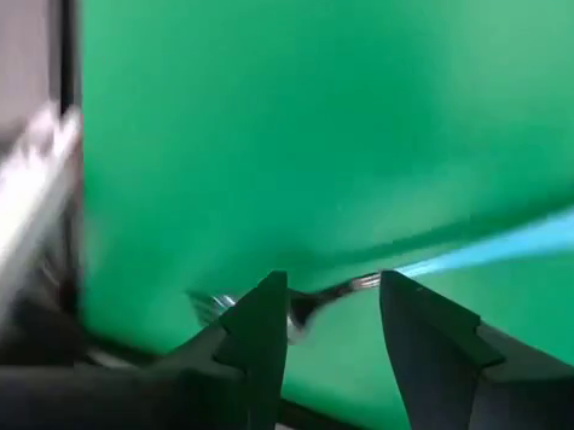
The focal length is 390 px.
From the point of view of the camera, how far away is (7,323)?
0.593 feet

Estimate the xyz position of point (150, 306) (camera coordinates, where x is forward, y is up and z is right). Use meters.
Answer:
(0.190, -0.044, -0.066)

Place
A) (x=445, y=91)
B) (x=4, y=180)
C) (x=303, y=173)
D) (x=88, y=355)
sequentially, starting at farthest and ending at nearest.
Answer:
(x=88, y=355) → (x=4, y=180) → (x=303, y=173) → (x=445, y=91)

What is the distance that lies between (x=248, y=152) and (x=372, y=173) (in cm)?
4.8

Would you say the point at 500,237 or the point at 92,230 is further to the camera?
the point at 92,230

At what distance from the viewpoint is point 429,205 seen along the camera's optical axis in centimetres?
13.9

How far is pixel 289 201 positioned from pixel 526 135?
8.4 centimetres

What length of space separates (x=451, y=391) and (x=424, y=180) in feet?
0.279

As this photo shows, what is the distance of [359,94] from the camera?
132 millimetres

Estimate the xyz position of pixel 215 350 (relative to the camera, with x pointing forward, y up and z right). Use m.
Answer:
(0.062, -0.021, -0.011)

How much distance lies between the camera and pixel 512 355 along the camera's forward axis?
2.37 inches

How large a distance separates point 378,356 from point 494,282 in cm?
5.7

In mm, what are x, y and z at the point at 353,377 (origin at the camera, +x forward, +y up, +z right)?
(173, -73, 30)

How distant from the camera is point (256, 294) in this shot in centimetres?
8.7

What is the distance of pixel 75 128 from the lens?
0.549 feet

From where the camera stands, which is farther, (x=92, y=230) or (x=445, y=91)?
(x=92, y=230)

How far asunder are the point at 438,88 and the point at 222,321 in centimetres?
10.1

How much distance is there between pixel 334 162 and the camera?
142mm

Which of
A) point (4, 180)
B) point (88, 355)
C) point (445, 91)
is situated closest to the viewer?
point (445, 91)

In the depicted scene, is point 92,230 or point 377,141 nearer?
point 377,141

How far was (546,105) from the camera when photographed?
119 millimetres

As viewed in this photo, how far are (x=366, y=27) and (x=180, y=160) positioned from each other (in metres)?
0.086

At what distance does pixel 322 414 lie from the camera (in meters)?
0.184
